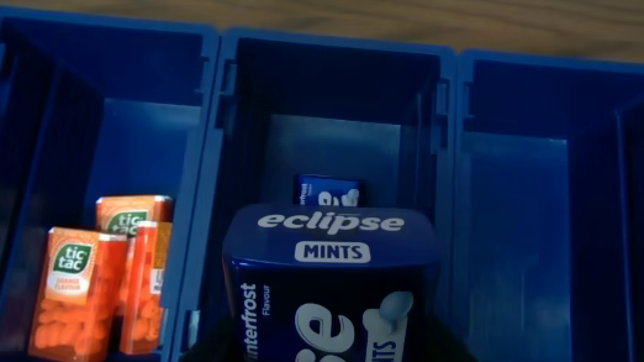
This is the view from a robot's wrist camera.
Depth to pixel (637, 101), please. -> 180 mm
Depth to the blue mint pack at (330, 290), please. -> 68 mm
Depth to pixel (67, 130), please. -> 217 mm
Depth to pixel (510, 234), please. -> 229 mm
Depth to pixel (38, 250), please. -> 204 mm
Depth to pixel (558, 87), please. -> 181 mm
